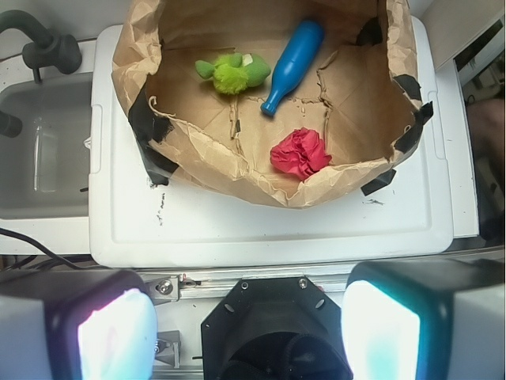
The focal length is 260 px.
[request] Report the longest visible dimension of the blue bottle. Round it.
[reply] 5 inches.
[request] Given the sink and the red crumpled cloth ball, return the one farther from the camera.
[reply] The sink.
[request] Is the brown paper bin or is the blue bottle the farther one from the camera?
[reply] The blue bottle.
